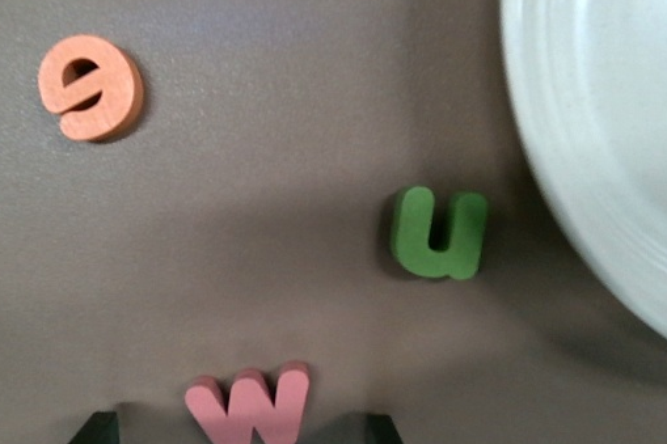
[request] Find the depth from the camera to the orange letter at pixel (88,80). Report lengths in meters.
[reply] 0.13
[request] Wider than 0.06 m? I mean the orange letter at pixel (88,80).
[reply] No
